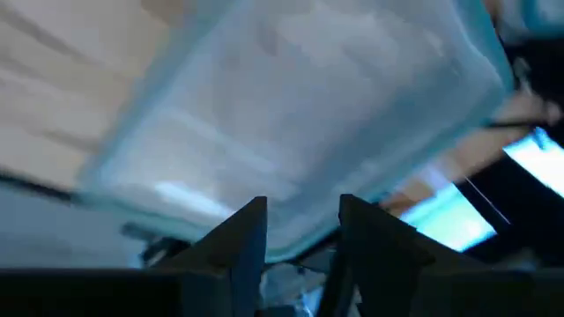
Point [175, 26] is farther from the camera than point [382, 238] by 10.2 cm.
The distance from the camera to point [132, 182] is 24.5 cm.
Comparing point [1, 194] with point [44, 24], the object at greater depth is point [1, 194].
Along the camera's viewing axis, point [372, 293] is 7.9 cm out.
